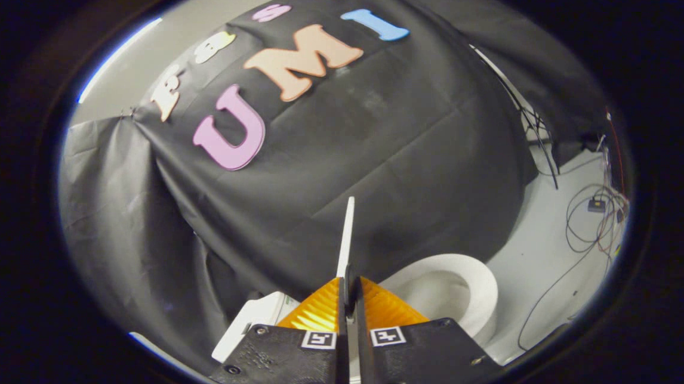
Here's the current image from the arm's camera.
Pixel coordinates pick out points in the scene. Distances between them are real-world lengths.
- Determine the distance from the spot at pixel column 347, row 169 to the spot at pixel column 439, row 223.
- 38.8 cm
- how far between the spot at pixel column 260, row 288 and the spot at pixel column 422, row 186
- 70.5 cm
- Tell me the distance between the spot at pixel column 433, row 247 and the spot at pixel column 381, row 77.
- 71.8 cm
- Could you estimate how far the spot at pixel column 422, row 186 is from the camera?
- 58.7 cm
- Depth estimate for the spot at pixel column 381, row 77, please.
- 52.9 cm
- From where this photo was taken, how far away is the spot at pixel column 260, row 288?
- 56.9 cm
